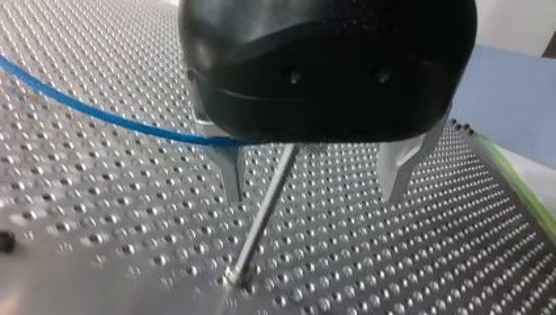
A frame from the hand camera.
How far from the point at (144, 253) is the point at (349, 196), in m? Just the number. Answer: 0.224
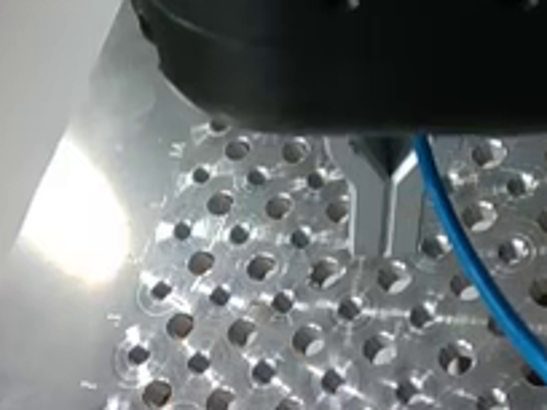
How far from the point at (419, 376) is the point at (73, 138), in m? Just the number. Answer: 0.154
